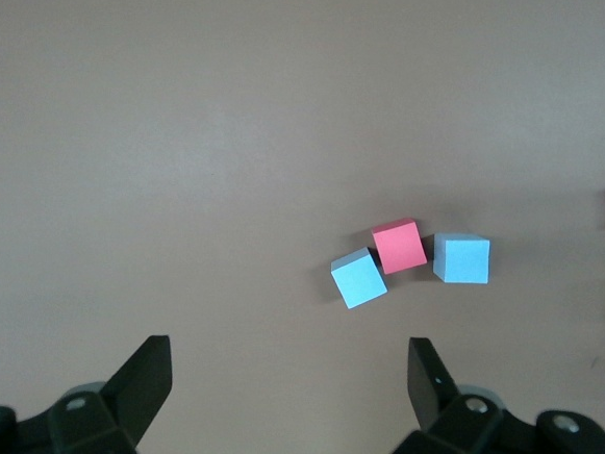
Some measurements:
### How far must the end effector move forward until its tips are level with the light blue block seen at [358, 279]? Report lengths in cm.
39.5

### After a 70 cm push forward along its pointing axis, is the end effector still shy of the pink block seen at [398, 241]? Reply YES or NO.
NO

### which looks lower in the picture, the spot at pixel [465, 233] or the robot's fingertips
the robot's fingertips

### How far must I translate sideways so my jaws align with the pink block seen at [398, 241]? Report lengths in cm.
right: 12.5

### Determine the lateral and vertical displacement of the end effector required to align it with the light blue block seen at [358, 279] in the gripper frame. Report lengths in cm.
right: 7.1, down: 7.2

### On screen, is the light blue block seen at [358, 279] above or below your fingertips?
above

